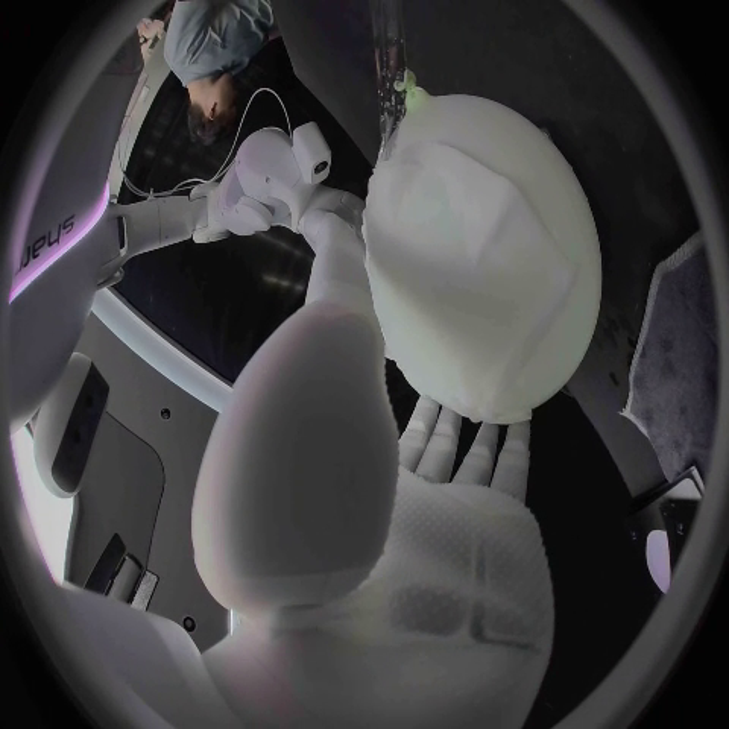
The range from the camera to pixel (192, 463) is 0.92 m.
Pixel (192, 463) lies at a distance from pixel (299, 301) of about 1.03 m.
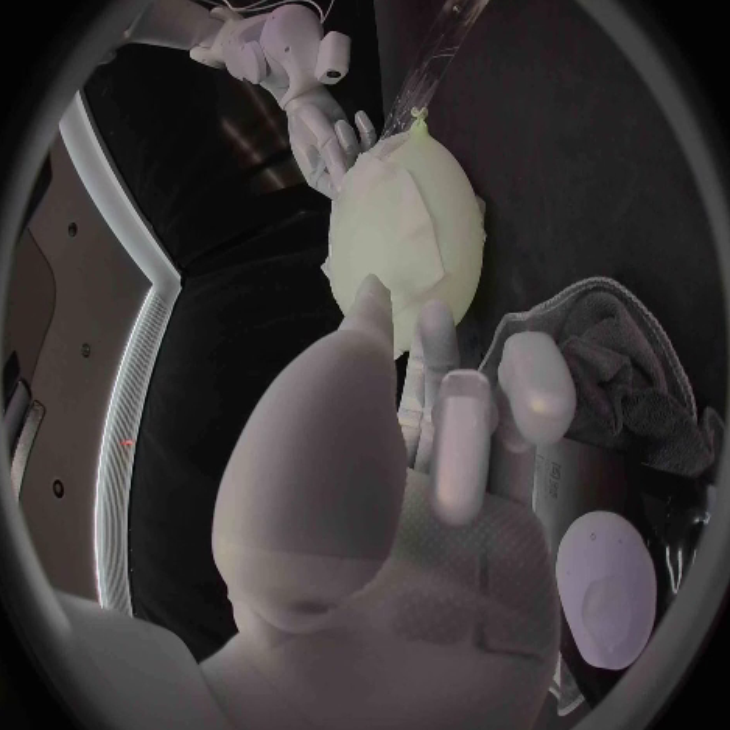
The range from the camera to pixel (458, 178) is 0.13 m.
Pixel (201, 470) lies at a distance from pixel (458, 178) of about 1.02 m.
